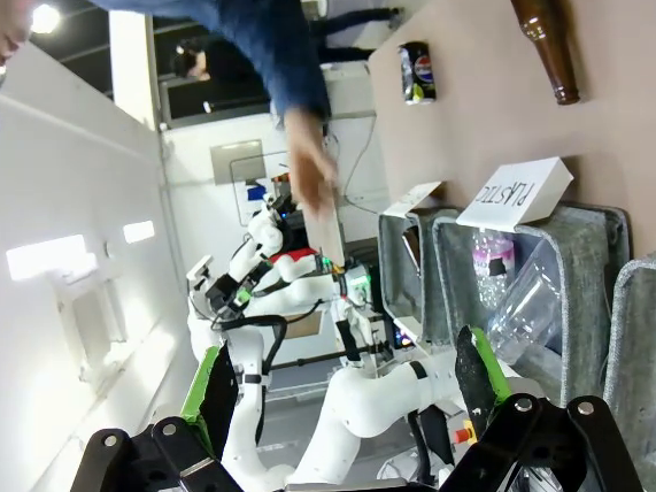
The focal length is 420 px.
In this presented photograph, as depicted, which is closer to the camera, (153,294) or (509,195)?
(509,195)

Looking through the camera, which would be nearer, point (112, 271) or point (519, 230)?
point (519, 230)

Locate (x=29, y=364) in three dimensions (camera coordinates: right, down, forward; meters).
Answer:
(-1.598, 0.632, 1.767)

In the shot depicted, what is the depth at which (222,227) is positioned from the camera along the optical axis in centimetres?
576.0

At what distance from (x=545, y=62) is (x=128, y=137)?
481.3cm

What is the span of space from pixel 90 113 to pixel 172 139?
251.3cm

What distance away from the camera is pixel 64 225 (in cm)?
253.9

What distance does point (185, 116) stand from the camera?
5.759m

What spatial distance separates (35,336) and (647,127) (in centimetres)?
257.6

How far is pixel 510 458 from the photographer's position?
79 mm

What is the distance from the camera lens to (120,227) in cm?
363.6

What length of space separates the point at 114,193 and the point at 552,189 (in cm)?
401.1

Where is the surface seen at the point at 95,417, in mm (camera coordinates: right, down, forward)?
(-1518, 1120, 2278)

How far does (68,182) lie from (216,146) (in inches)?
128.50

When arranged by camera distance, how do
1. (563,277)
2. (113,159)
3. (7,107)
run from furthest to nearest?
(113,159) > (7,107) > (563,277)

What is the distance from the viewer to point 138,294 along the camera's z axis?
3.730 metres

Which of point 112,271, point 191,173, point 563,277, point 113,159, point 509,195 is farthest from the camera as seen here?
point 191,173

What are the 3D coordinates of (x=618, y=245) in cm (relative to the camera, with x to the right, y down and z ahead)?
(28.1, -0.1, 33.6)

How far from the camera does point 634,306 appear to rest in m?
0.259

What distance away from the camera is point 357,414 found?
2.724ft

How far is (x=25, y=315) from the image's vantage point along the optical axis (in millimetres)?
1849

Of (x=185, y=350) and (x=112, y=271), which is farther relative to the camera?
(x=185, y=350)

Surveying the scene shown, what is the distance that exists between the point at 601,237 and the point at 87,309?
3032 mm
